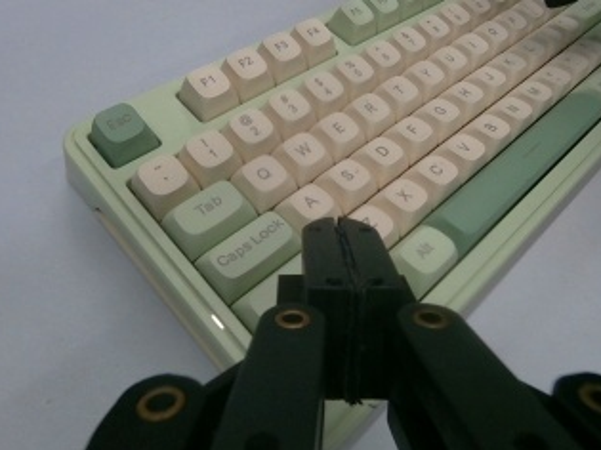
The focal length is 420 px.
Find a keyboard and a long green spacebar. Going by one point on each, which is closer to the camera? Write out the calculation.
Keyboard: pixel (418, 117), depth ≈ 17.1 cm
Long green spacebar: pixel (476, 206), depth ≈ 14.8 cm
Compare the depths: 14.8 < 17.1
Closer: long green spacebar
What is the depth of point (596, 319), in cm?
15.8
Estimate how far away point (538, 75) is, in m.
0.197
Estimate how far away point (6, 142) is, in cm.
18.6
